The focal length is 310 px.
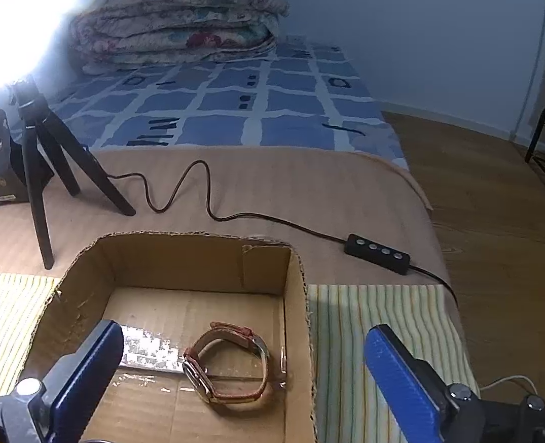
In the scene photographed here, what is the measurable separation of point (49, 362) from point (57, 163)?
0.258 metres

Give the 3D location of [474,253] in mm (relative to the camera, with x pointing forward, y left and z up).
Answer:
(794, -611, -89)

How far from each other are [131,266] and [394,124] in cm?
143.8

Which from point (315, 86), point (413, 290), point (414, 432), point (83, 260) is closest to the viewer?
point (414, 432)

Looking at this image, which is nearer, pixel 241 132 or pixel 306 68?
pixel 241 132

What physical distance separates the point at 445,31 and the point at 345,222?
57.61 inches

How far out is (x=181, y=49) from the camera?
88.3 centimetres

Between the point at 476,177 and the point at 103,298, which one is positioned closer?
the point at 103,298

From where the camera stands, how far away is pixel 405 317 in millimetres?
251

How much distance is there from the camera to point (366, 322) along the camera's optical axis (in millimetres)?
248

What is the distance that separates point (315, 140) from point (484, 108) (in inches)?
59.82

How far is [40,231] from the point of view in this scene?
27.0cm

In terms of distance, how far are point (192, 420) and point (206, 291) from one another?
0.369 feet

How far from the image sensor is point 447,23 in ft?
3.673

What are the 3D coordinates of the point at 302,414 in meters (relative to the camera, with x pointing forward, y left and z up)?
(0.152, -0.019, -0.109)

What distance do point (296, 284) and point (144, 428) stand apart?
15.1 centimetres

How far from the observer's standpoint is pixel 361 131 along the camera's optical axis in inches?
21.65

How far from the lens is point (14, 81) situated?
0.201 m

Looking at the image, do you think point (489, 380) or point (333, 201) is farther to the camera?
point (489, 380)

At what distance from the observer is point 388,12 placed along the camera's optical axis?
1.150 meters

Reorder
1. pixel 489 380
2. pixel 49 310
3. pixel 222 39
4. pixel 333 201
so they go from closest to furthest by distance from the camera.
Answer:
pixel 49 310, pixel 333 201, pixel 489 380, pixel 222 39

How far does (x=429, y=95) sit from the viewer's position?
1.402 metres

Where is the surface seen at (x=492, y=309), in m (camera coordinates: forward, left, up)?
(0.650, -0.588, -0.221)
